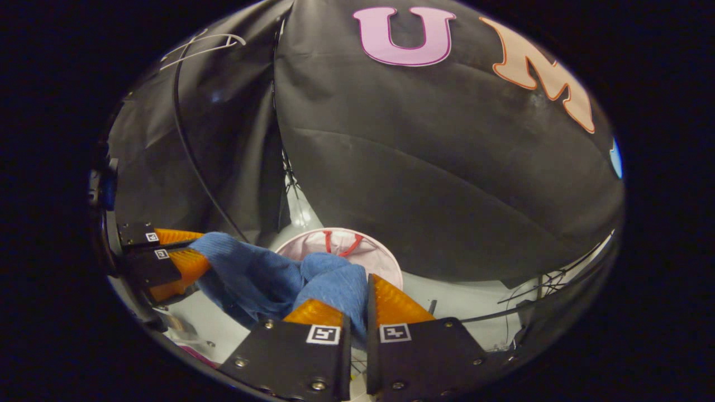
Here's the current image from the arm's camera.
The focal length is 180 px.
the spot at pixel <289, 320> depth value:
70 mm
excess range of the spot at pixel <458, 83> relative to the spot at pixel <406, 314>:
90 mm
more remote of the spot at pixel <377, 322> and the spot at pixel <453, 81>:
the spot at pixel <453, 81>
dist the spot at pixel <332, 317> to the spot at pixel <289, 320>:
23 mm
